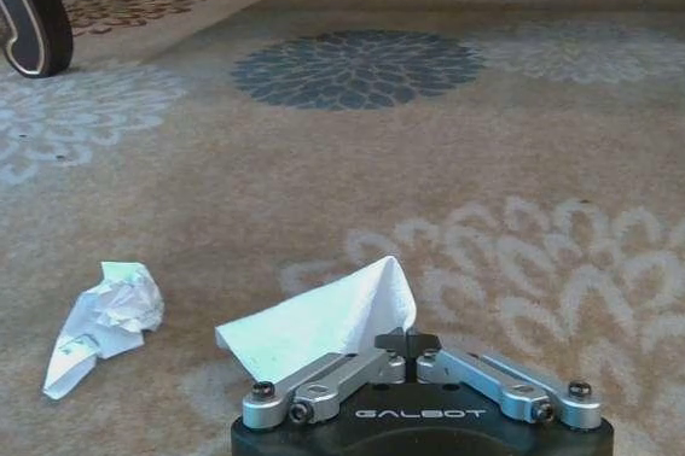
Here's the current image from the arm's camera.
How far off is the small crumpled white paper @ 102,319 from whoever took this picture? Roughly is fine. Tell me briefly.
I'd estimate 27 centimetres.
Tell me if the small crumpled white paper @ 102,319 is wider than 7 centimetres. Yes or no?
no
